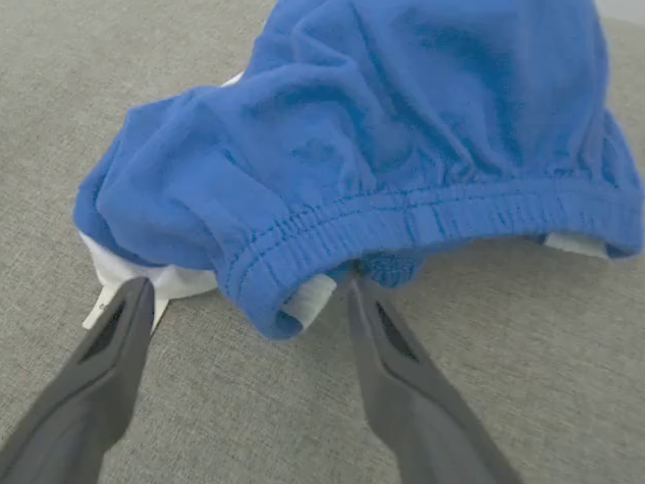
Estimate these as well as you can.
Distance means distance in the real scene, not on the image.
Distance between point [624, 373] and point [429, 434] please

13.4 cm

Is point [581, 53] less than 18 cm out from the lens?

yes

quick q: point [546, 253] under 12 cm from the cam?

no

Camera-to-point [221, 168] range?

12.8 cm

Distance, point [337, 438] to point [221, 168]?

9.4 cm

